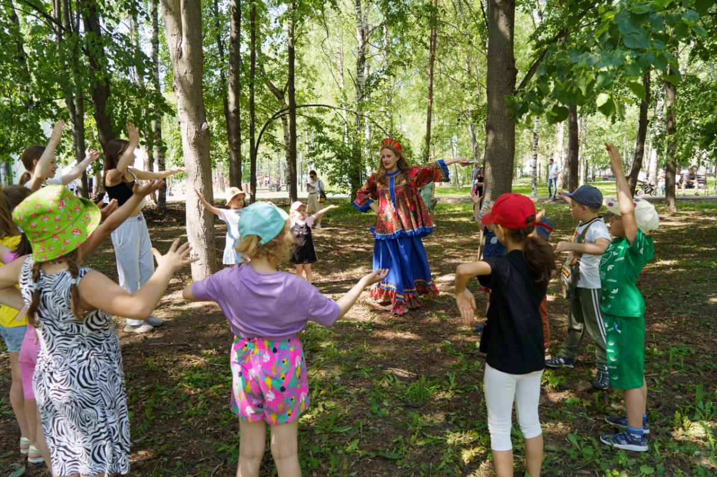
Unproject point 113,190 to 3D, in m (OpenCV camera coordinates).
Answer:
(-2.56, -0.50, 4.53)

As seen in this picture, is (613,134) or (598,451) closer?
(598,451)

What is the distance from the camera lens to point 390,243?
18.9 ft

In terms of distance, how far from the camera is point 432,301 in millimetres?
6180

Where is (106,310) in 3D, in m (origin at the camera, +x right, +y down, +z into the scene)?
(-1.11, 0.32, 1.91)

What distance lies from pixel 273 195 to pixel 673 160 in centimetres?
2740

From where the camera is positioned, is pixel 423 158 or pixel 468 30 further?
pixel 468 30

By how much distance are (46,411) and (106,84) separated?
8008 millimetres

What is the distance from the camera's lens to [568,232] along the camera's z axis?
1122 cm

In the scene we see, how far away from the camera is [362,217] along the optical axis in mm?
16547

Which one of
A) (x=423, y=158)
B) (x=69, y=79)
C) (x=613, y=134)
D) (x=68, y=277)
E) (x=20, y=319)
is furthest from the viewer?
(x=613, y=134)

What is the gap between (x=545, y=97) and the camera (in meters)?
3.25

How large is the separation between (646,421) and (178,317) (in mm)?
5032

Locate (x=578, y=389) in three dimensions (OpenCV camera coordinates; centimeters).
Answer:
(190, 131, 375)

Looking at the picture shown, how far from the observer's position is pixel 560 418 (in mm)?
3344

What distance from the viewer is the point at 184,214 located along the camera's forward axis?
16.2 meters

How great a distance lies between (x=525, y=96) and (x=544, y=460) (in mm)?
2602

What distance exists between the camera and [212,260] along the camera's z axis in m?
5.75

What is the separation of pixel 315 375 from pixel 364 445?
1.08 meters

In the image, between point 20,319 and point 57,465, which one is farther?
point 20,319

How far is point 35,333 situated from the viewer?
7.49 feet

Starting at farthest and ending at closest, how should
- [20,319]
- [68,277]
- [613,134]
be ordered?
[613,134] > [20,319] > [68,277]

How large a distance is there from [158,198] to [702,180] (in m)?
28.9
